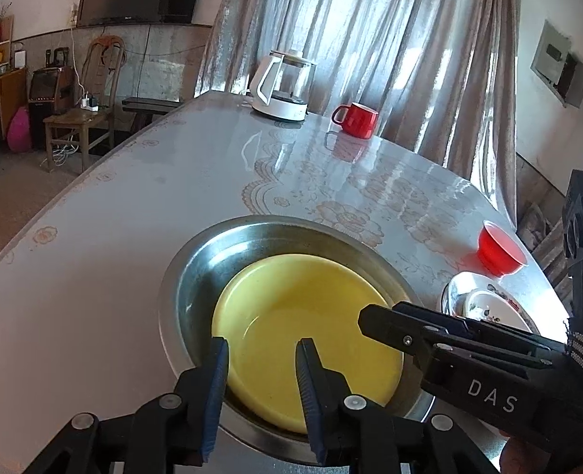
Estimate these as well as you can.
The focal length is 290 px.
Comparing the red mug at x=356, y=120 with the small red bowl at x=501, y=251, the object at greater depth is the red mug.
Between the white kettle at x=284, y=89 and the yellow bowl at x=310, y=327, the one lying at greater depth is the white kettle.
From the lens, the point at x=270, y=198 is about 0.356 m away.
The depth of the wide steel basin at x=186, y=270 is 0.157 m.
